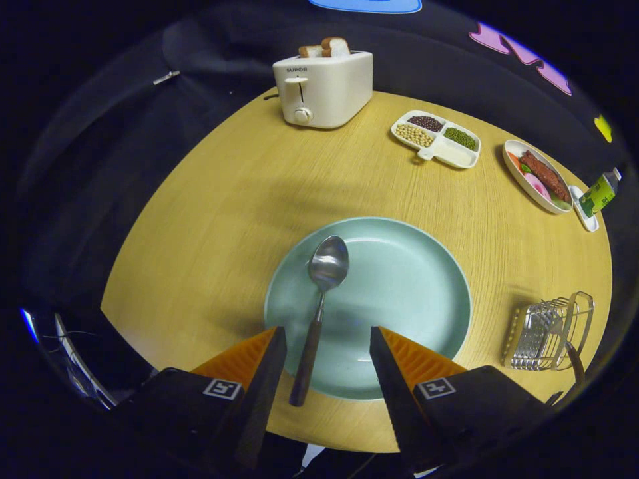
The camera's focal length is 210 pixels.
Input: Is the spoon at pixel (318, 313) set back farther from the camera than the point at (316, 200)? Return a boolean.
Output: False
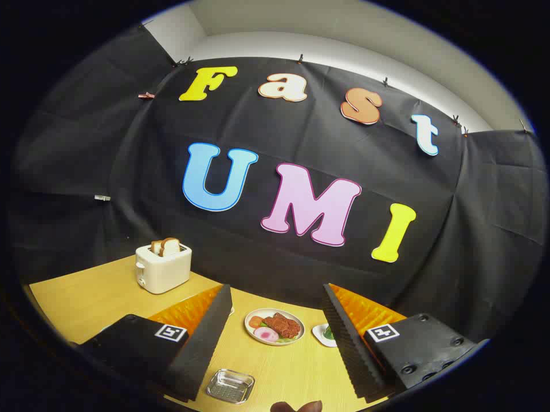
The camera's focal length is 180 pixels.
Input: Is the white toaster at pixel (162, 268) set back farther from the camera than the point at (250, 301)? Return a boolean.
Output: False
